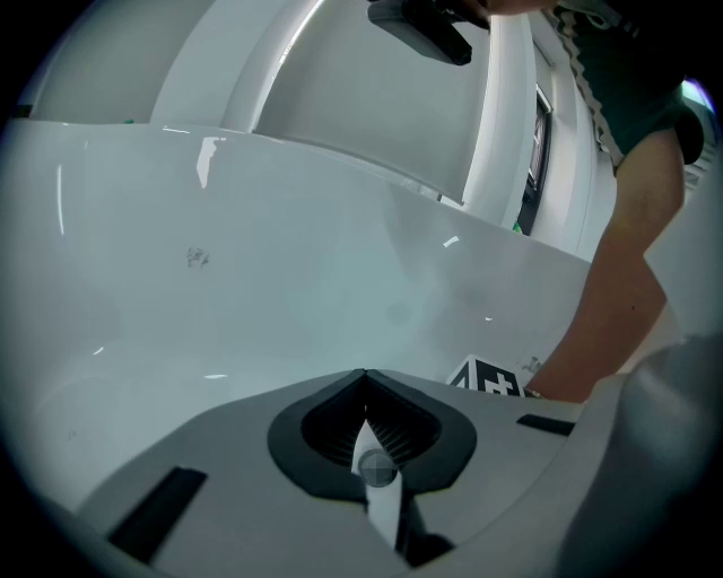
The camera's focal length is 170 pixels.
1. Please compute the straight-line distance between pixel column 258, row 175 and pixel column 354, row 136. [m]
0.342m
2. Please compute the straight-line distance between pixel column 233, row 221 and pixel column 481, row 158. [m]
0.813m
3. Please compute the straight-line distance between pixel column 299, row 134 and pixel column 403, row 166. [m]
0.313m
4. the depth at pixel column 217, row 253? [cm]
21.3cm
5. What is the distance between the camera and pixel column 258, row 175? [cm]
20.3cm
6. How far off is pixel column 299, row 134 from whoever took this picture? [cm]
34.3cm
